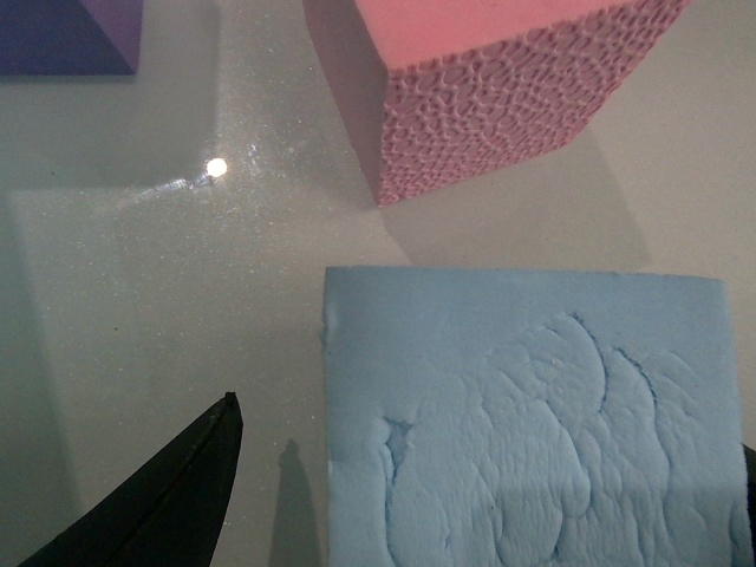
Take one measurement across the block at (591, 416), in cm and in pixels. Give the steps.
Real size ≈ 5.7 cm
Opposite edges: (326, 416), (740, 416)
Size in pixels = 740 - 326 = 414 px
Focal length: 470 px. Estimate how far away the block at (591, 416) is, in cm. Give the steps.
Depth = focal length * real size / size in pixels = 470 * 5.7 / 414 = 6.5 cm
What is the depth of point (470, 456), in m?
0.063
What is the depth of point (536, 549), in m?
0.061
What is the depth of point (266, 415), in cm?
12.1
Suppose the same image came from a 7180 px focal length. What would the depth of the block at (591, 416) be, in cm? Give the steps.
Depth = focal length * real size / size in pixels = 7180 * 5.7 / 414 = 98.9 cm
